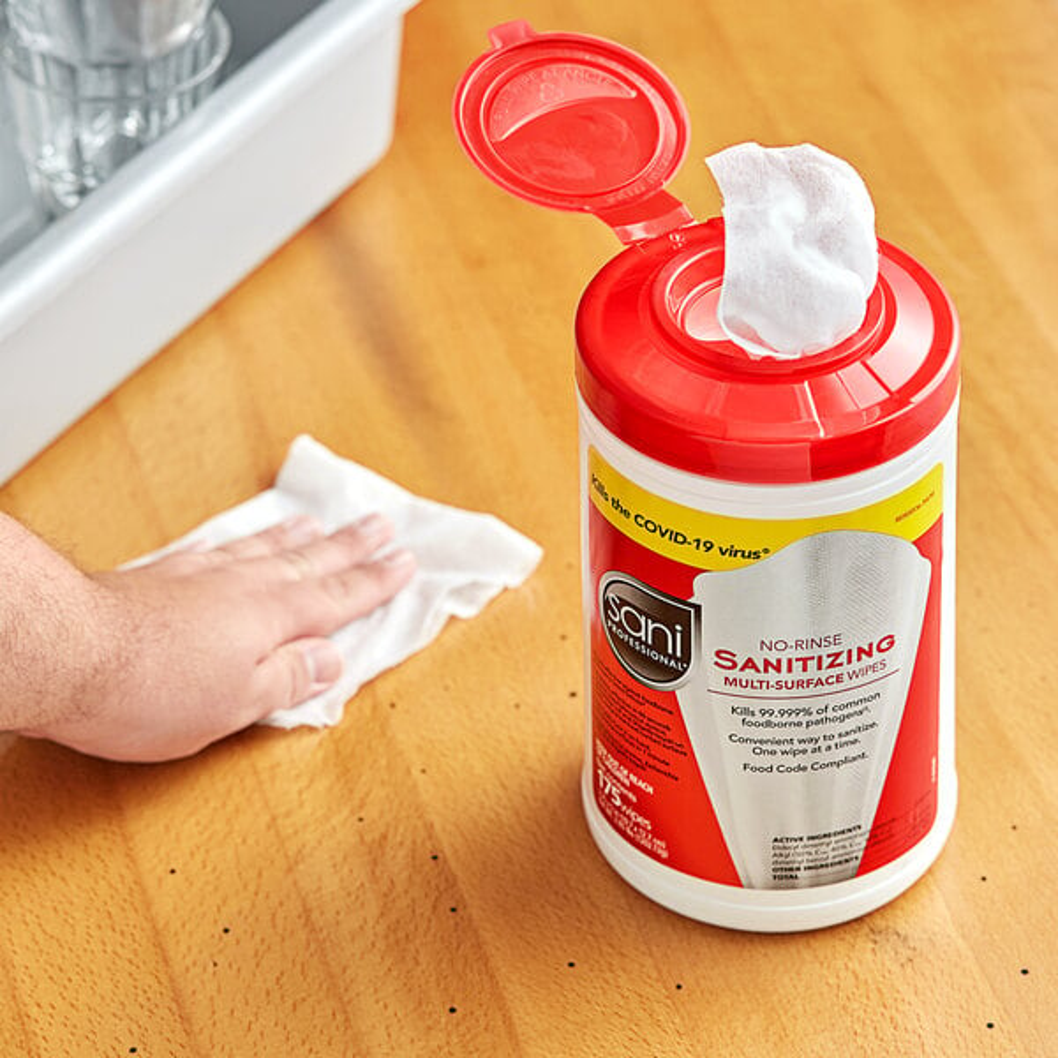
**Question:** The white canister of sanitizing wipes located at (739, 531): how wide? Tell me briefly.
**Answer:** Close to 4.9 inches.

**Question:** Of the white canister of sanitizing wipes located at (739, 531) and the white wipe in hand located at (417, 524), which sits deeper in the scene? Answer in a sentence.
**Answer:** The white wipe in hand lies farther out.

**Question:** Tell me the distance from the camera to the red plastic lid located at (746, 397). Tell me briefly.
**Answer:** Roughly 36.5 inches.

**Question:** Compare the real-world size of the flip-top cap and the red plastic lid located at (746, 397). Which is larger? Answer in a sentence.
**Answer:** The bigger one is the red plastic lid.

